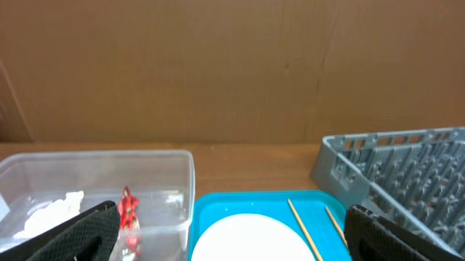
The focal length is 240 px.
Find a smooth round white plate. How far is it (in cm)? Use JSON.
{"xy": [248, 236], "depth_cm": 40.7}
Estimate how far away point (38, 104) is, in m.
0.600
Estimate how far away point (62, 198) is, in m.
0.447
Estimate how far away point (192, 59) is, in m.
0.579
